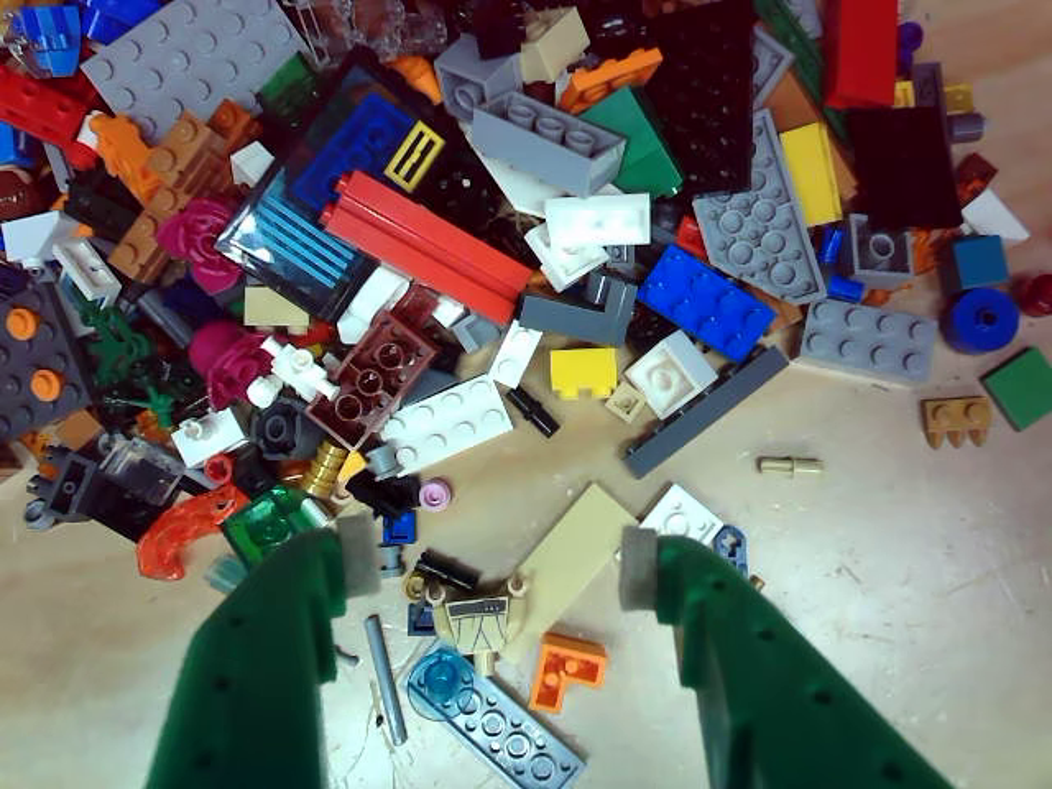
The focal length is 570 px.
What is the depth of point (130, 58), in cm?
21.0
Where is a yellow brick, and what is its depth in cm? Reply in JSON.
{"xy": [809, 160], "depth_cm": 21.3}
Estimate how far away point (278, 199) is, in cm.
20.4
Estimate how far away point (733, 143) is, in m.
0.201
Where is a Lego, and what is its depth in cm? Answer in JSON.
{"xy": [753, 230], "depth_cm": 20.8}
